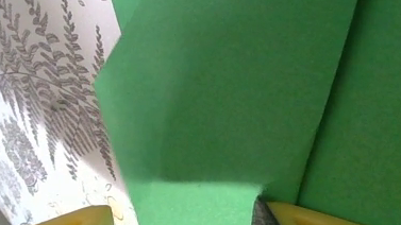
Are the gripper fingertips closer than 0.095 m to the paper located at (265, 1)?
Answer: yes
